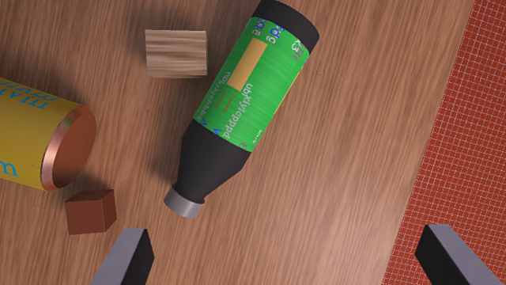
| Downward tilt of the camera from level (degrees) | 80 |
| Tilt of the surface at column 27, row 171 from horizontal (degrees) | 25 |
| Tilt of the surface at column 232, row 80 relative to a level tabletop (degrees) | 35 |
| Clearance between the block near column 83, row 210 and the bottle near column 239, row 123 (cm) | 5 |
